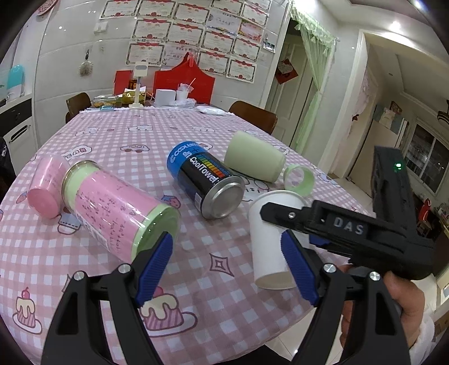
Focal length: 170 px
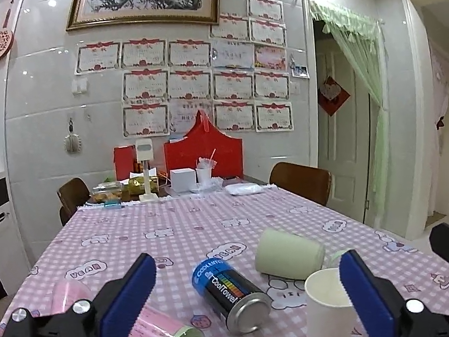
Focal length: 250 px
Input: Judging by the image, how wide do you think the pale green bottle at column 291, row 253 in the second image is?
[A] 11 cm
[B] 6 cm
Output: A
